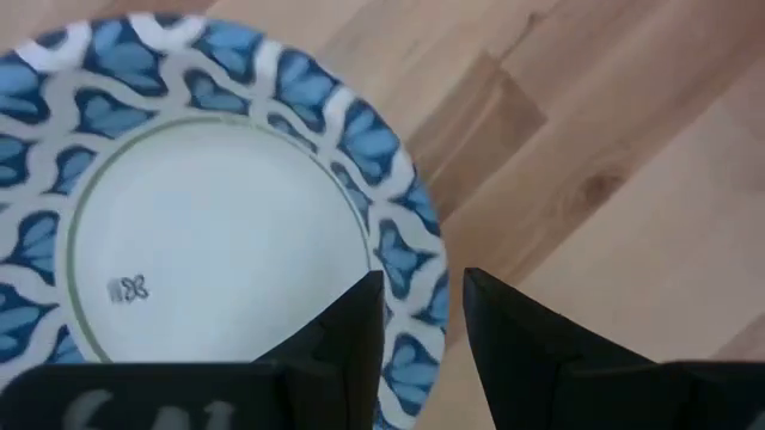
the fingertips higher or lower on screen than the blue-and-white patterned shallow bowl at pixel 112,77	lower
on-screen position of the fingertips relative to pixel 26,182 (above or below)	below
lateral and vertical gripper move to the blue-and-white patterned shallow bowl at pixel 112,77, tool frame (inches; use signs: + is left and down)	4, -2
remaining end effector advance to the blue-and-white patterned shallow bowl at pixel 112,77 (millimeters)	37
